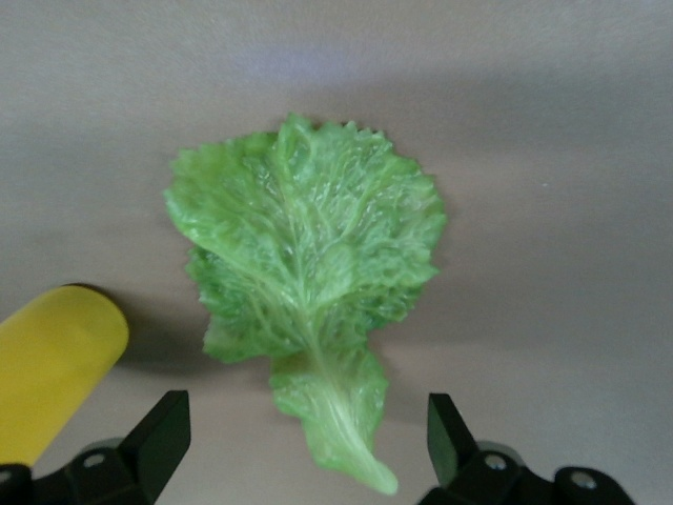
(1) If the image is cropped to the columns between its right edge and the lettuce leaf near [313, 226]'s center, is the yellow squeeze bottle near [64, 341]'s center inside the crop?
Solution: no
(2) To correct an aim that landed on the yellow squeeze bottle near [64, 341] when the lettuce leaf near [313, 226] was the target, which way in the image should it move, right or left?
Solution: right
